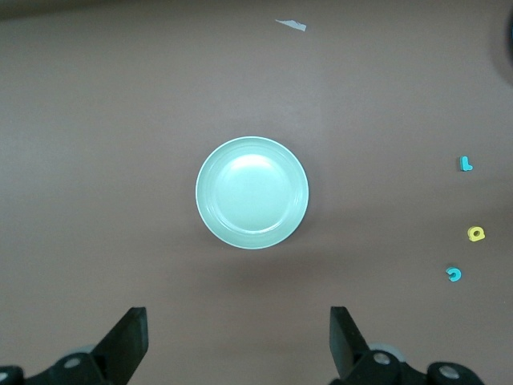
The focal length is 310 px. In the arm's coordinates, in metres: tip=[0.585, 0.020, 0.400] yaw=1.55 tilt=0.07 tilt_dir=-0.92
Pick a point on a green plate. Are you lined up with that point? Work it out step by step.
Green plate: pixel (252, 184)
Spot straight below the gripper: (265, 201)
Error right in the image ≈ -0.025 m
Error up in the image ≈ 0.031 m
Image right, in the arm's axes = (cos(yaw), sin(yaw)) = (cos(1.55), sin(1.55)) = (0.021, 1.000)
Image up, in the arm's axes = (-sin(yaw), cos(yaw)) = (-1.000, 0.021)
Move = error right × image right + error up × image up = -0.025 × (0.021, 1.000) + 0.031 × (-1.000, 0.021) = (-0.032, -0.024) m
Goal = tip + move = (0.585, 0.020) + (-0.032, -0.024) = (0.553, -0.004) m
Distance to move = √((-0.032)² + (-0.024)²) = 0.040 m
Lined up (within 0.02 m)? 0.040 ≥ 0.02, so no
